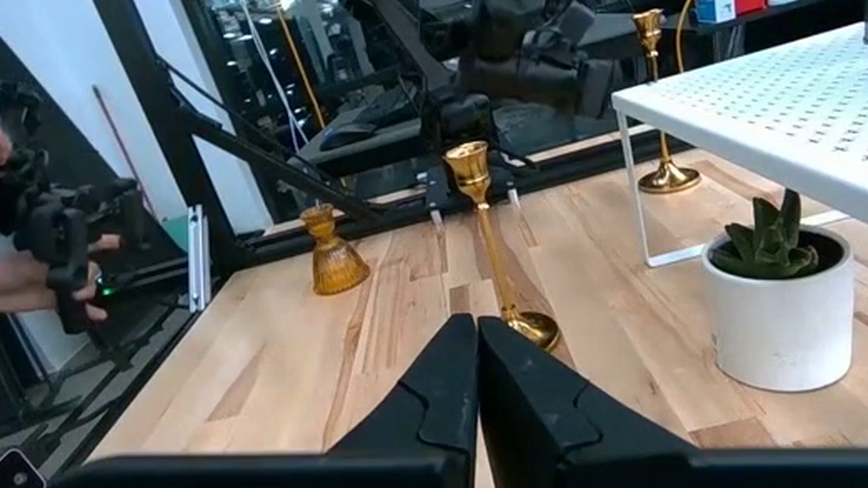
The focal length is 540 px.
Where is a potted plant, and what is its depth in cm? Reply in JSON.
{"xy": [778, 267], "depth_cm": 29.3}
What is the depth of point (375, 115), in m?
1.26
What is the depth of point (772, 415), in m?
0.30
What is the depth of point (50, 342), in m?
2.79
